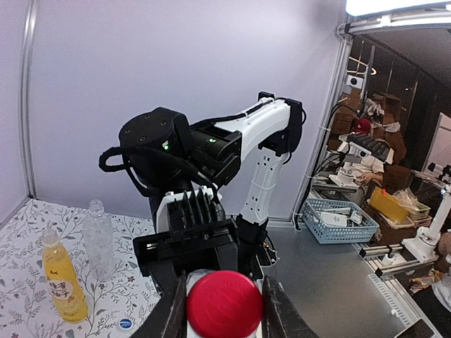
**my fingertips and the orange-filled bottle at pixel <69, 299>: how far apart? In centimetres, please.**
40.9 centimetres.

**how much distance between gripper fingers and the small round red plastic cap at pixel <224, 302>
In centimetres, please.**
1.5 centimetres.

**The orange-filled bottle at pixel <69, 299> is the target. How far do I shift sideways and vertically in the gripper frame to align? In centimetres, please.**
Left 27.8 centimetres, down 27.1 centimetres.

